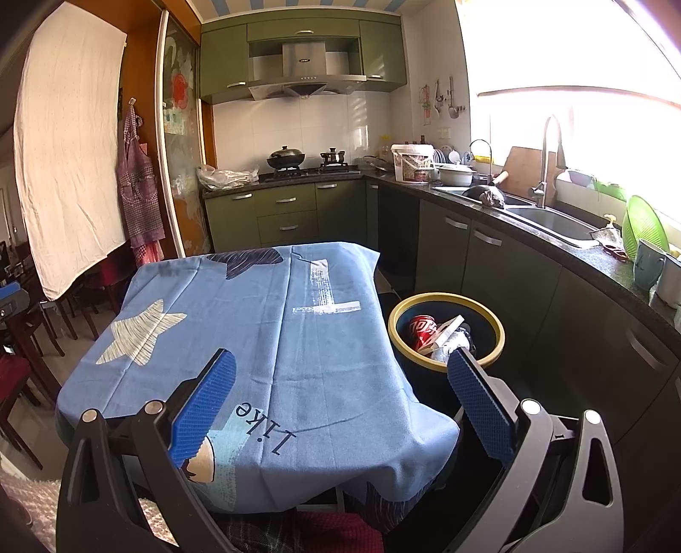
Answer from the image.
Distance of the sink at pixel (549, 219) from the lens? ~80.8 cm.
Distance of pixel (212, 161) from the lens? ~202.3 cm.
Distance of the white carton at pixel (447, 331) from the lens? ~44.9 cm.
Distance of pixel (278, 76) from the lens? ~182.7 cm.
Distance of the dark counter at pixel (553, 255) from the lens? ~48.2 cm.
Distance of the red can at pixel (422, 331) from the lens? ~50.1 cm.
